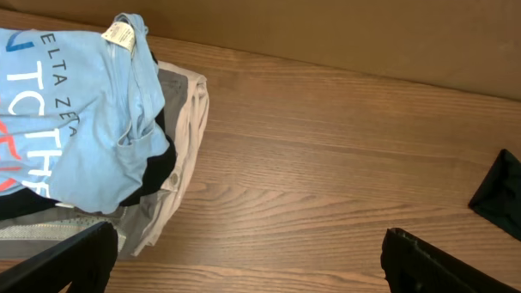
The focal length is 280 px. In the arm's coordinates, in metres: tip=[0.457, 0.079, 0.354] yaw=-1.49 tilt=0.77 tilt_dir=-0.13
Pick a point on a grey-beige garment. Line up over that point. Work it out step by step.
Grey-beige garment: at (134, 220)
Going straight down, the gripper lands at: (202, 225)
Offset right in the image ≈ -0.091 m
Offset up in the image ≈ 0.004 m
Image right, in the arm's axes = (cos(yaw), sin(yaw)) = (cos(-1.49), sin(-1.49)) = (0.081, -0.997)
Image up, in the arm's axes = (-sin(yaw), cos(yaw)) = (0.997, 0.081)
Move = offset right · image right + offset up · image up = -0.091 · (0.081, -0.997) + 0.004 · (0.997, 0.081) = (-0.003, 0.091) m
Target = tip + move = (0.457, 0.079) + (-0.003, 0.091) = (0.454, 0.170) m
Distance to move = √((-0.003)² + 0.091²) = 0.091 m
Lined up already (within 0.02 m)? 0.091 ≥ 0.02, so no
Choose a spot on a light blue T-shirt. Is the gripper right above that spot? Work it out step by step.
Light blue T-shirt: at (69, 98)
Going straight down, the gripper lands at: (202, 225)
Offset right in the image ≈ -0.153 m
Offset up in the image ≈ 0.127 m
Image right, in the arm's axes = (cos(yaw), sin(yaw)) = (cos(-1.49), sin(-1.49)) = (0.081, -0.997)
Image up, in the arm's axes = (-sin(yaw), cos(yaw)) = (0.997, 0.081)
Move = offset right · image right + offset up · image up = -0.153 · (0.081, -0.997) + 0.127 · (0.997, 0.081) = (0.114, 0.163) m
Target = tip + move = (0.457, 0.079) + (0.114, 0.163) = (0.571, 0.242) m
Distance to move = √(0.114² + 0.163²) = 0.199 m
Lined up (within 0.02 m)? 0.199 ≥ 0.02, so no
